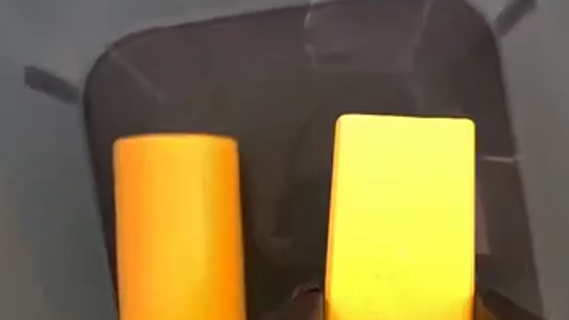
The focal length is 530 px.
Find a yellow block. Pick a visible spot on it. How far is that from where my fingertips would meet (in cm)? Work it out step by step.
Where the fingertips would meet: at (398, 309), depth ≈ 11.0 cm
Yellow block: at (400, 255), depth ≈ 10.1 cm
Forward = object depth - fingertip depth = 10.1 - 11.0 = -0.9 cm
Right of the fingertips ≈ 0.0 cm
Down from the fingertips ≈ -1.2 cm
Distance = √(forward² + right² + down²) = √((-0.9)² + 0.0² + (-1.2)²) = 1.5 cm
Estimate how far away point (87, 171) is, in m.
0.150
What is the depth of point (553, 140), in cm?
15.8
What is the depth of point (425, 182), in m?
0.104
